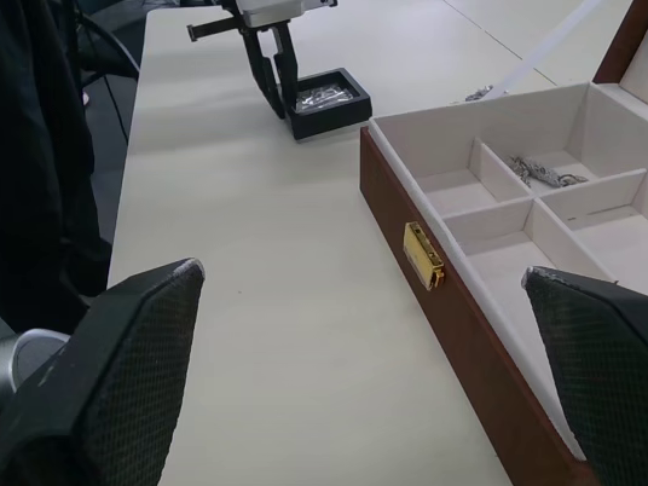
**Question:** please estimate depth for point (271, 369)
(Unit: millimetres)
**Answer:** Approx. 234mm.

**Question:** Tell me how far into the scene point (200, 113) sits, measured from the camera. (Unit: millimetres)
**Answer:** Approx. 432mm.

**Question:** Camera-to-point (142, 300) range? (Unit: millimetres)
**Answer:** Approx. 75mm.

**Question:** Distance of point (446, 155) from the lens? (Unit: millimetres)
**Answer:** Approx. 323mm.

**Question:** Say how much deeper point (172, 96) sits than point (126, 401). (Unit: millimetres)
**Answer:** Approx. 394mm.

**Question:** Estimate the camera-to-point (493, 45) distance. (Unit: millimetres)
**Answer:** Approx. 516mm.

